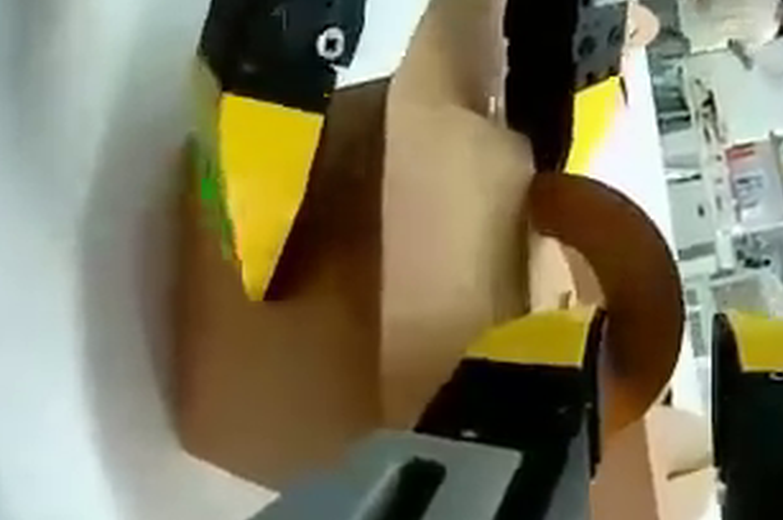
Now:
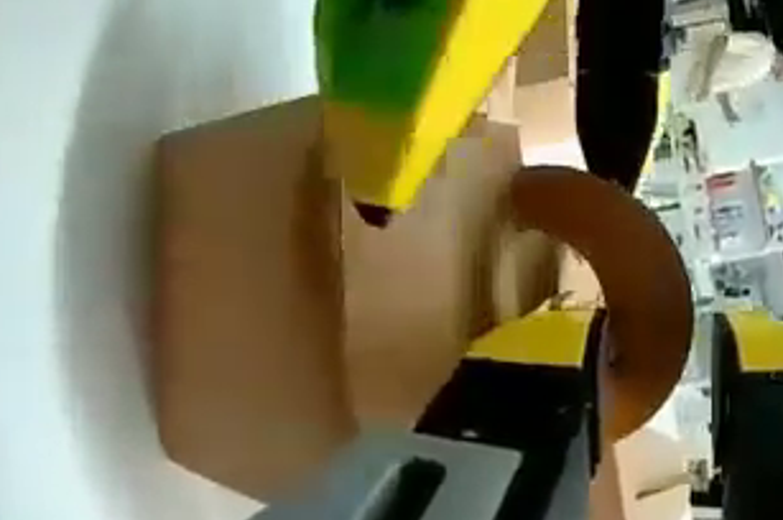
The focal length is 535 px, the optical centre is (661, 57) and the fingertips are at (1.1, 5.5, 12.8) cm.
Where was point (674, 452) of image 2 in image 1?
[703, 431]
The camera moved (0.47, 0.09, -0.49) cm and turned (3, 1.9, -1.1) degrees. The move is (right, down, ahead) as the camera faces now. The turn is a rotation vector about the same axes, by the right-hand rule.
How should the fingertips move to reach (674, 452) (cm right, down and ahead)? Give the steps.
Match in image 1: (703, 431)
Lens distortion: too large to triangulate
Depth by eye ≈ 26.3 cm
Right of the camera ≈ 0.8 cm
Down from the camera ≈ 24.3 cm
Offset = (right, down, depth) - fingertips = (0.8, 24.3, 26.3) - (1.1, 5.5, 12.8) = (-0.3, 18.8, 13.5) cm
Would the fingertips close on that exact spot? no
